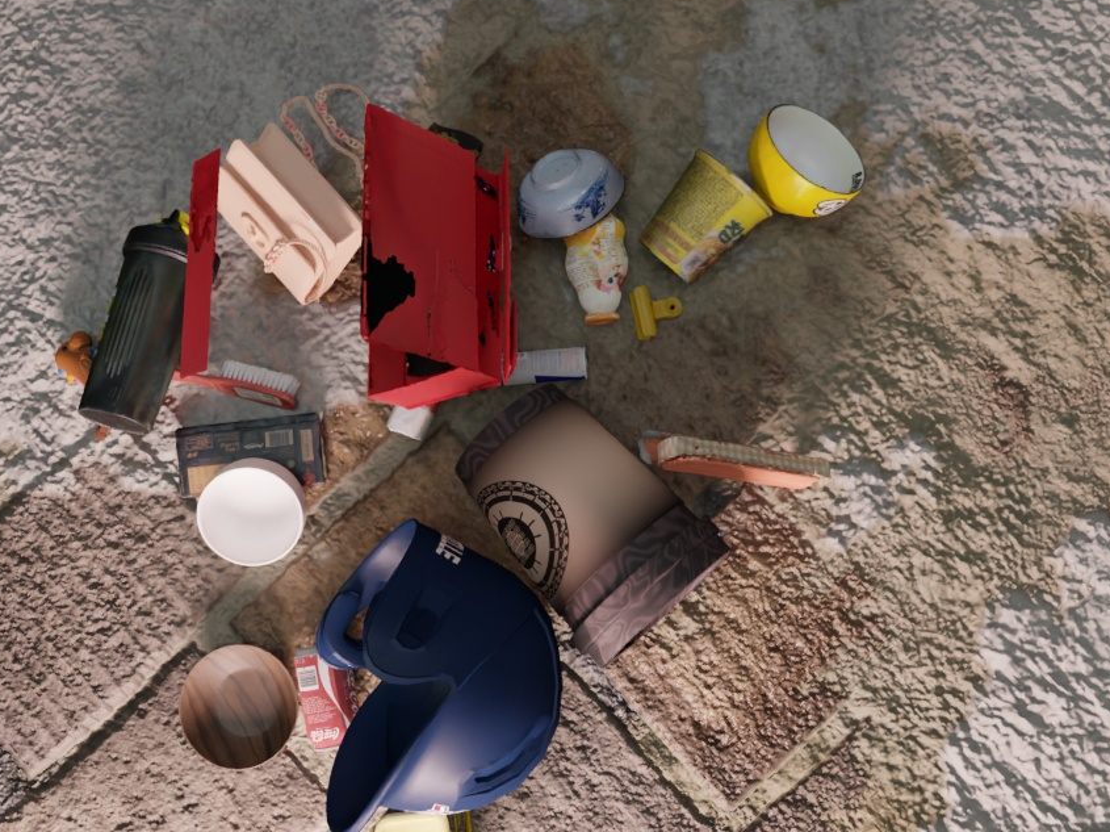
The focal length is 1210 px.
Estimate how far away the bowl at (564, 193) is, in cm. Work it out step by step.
Opposite edges: (518, 193), (623, 193)
Real span ≈ 10.4 cm
Span in the image = 623 − 518 = 105 px
Depth = focal length × real span / span in the image = 1210 × 10.4 / 105 = 119.8 cm
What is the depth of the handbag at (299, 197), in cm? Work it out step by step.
Opposite edges: (318, 89), (305, 304)
Real span ≈ 22.3 cm
Span in the image = √((318 − 305)² + (304 − 89)²) = 215 px
Depth = focal length × real span / span in the image = 1210 × 22.3 / 215 = 125.5 cm
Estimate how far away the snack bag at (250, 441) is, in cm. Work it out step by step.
Opposite edges: (177, 463), (324, 447)
Real span ≈ 15.0 cm
Span in the image = √((324 − 177)² + (463 − 447)²) = 148 px
Depth = focal length × real span / span in the image = 1210 × 15.0 / 148 = 122.6 cm
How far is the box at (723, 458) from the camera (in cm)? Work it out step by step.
Opposite edges: (639, 447), (828, 475)
Real span ≈ 17.9 cm
Span in the image = √((828 − 639)² + (475 − 447)²) = 191 px
Depth = focal length × real span / span in the image = 1210 × 17.9 / 191 = 113.4 cm
